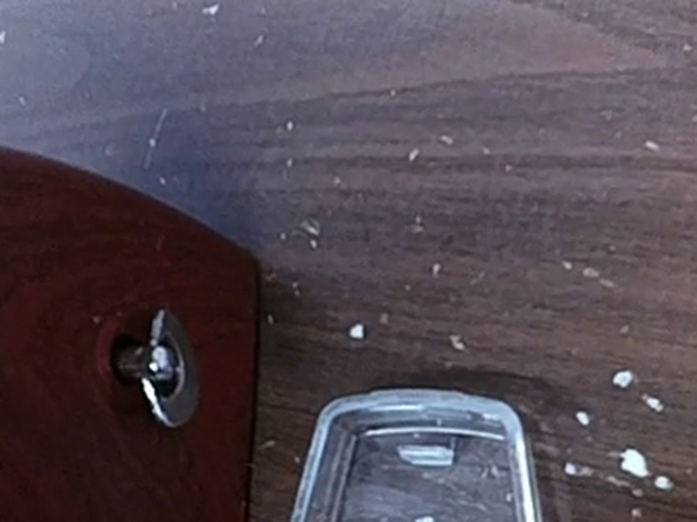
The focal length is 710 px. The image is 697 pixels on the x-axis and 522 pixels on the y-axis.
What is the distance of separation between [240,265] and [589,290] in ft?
0.248

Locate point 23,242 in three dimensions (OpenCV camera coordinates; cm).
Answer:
(-5.3, -0.4, 10.7)

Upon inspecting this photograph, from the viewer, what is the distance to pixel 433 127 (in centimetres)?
15.5

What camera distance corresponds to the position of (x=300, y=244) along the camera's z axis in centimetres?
16.0

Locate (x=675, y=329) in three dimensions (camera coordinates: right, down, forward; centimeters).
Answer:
(5.9, 1.2, 11.8)

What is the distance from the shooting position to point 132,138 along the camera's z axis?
20.0 cm

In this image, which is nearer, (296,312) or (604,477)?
(604,477)

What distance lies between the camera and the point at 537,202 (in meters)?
0.138

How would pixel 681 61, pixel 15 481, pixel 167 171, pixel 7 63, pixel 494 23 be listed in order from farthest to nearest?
1. pixel 7 63
2. pixel 167 171
3. pixel 494 23
4. pixel 681 61
5. pixel 15 481

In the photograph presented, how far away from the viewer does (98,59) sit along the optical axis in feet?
0.735

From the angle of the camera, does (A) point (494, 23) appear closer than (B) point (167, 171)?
Yes

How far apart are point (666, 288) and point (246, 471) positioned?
93mm

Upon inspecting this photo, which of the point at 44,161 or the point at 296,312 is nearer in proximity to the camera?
the point at 44,161

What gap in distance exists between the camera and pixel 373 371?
14.1 centimetres

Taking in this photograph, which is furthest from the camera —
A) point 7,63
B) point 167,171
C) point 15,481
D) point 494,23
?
point 7,63

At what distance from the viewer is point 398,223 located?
150 mm

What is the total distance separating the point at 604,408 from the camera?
0.389 feet

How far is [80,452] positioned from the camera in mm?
108

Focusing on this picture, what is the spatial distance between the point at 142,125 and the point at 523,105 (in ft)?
0.365

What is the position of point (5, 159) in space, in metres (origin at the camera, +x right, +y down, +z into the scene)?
(-0.057, -0.017, 0.107)

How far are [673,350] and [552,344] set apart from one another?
0.89 inches

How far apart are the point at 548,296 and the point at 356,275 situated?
1.63 inches
